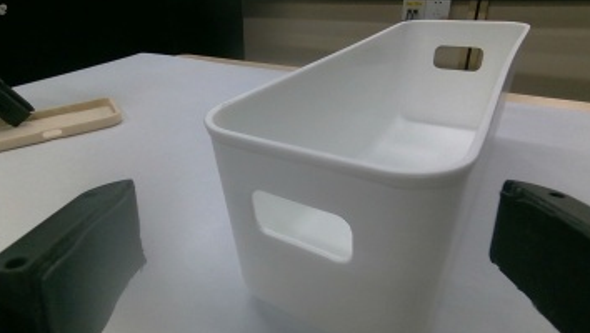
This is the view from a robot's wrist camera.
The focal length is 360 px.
Q: depth of the surface at <302, 92>
(A) 39.9 cm
(B) 20.0 cm
(C) 10.0 cm
A: B
Q: Give the depth of the surface at <335, 238> relative to the camera.
(A) 13.5 cm
(B) 22.2 cm
A: B
Q: Camera-to-surface at <395, 222> range?
(A) 10.9 cm
(B) 5.2 cm
A: A
Q: Distance from camera to the surface at <540, 152>: does it exceed 16 cm?
(A) Yes
(B) No
A: A
Q: what's the real distance the surface at <395, 222> to the surface at <197, 62>
(A) 32.7 cm
(B) 18.4 cm
(C) 58.0 cm
A: C
Q: Find the distance between the surface at <307, 145> and the camera.
(A) 21.8 cm
(B) 12.5 cm
(C) 38.0 cm
(D) 66.2 cm
A: A
Q: The surface at <197, 62> is how far from the camera?
(A) 61.7 cm
(B) 40.2 cm
A: A
Q: Find the distance between the surface at <2, 167> and the camera.
(A) 17.8 cm
(B) 10.2 cm
(C) 5.8 cm
(D) 31.1 cm
A: D
